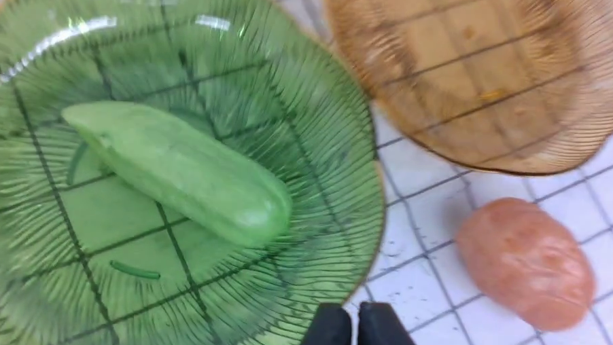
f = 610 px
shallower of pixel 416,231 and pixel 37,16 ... pixel 37,16
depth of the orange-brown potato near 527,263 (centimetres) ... 35
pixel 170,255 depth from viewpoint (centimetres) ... 36
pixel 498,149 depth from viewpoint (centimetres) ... 43
